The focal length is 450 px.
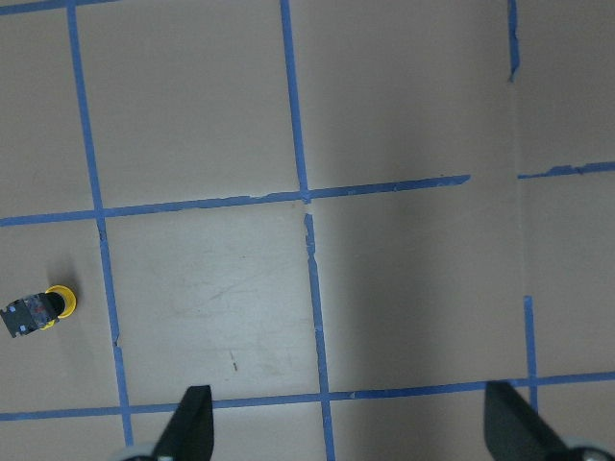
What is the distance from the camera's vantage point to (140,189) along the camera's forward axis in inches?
19.20

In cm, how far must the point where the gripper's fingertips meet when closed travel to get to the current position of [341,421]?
38.9

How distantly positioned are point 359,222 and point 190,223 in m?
0.185

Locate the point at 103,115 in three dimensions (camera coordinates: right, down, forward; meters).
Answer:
(-0.222, -0.125, 0.479)

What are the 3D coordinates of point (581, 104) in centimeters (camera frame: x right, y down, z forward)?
(28.1, -13.3, 45.9)

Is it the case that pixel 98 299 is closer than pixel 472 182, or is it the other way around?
pixel 472 182

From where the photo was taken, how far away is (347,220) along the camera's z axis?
484mm

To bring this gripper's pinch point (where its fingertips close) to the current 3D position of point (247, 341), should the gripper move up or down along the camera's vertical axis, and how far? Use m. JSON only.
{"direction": "down", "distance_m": 0.067}

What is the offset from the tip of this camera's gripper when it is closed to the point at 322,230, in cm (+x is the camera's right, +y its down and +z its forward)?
(0.1, -5.9, 32.6)

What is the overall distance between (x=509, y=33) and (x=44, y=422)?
2.226ft

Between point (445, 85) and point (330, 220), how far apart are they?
18.4 centimetres

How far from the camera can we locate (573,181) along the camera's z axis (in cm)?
47.0

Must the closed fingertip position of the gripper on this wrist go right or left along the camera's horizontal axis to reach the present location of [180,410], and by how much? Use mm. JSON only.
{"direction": "left", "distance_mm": 50}

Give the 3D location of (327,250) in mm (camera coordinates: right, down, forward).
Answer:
(19, 20, 489)

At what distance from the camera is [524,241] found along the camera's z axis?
480 mm

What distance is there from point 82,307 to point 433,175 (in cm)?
42.0

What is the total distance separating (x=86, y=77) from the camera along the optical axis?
1.556 ft

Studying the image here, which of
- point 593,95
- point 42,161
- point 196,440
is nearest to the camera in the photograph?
point 196,440

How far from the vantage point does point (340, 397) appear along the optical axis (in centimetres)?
51.0

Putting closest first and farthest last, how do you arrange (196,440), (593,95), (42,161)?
1. (196,440)
2. (593,95)
3. (42,161)

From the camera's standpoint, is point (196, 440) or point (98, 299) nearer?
point (196, 440)

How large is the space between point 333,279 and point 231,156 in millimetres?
175

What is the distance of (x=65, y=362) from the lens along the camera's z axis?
0.518 m

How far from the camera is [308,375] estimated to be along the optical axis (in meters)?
0.508

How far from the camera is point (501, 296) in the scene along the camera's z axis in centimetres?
48.8

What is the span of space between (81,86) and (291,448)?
467 millimetres
